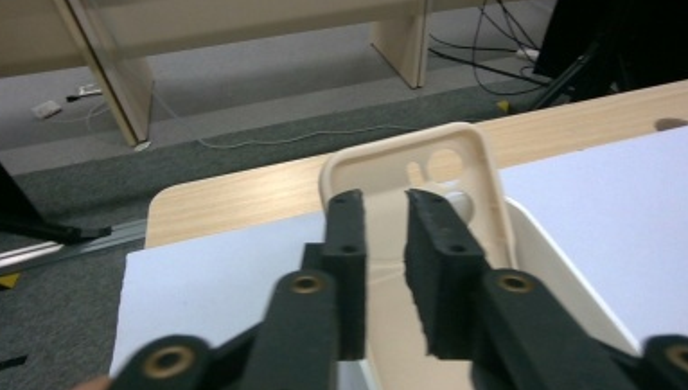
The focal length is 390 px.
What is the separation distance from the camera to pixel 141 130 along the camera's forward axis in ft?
4.946

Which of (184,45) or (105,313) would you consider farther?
(184,45)

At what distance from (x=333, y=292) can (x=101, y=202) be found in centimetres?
148.1

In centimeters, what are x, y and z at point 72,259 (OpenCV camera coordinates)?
(-83.3, 19.9, 121.0)

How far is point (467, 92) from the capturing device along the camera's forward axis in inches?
66.79

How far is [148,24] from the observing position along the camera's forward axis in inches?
48.54

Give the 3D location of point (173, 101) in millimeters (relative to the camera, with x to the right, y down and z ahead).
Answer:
(-753, -413, 1736)

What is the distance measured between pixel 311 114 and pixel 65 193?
925mm

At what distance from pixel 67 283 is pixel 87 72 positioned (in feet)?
4.046

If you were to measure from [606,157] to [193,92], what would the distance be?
5.758 ft

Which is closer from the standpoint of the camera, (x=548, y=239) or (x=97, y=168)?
(x=548, y=239)

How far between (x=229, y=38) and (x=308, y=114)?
1.428 feet

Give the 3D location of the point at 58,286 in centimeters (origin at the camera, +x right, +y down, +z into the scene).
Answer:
(-82.9, 26.6, 114.3)

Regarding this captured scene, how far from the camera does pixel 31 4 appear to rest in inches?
43.55

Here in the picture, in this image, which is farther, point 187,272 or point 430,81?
point 430,81

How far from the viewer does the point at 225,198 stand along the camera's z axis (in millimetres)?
364

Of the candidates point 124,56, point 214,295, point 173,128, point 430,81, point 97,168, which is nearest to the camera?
point 214,295

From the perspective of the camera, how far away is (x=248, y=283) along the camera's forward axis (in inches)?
10.73

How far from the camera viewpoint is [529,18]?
1.618 metres

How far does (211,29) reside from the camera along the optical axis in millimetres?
1280

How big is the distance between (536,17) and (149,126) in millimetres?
1674

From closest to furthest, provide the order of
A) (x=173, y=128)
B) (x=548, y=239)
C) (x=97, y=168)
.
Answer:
(x=548, y=239)
(x=97, y=168)
(x=173, y=128)

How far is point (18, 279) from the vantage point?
1.169 m
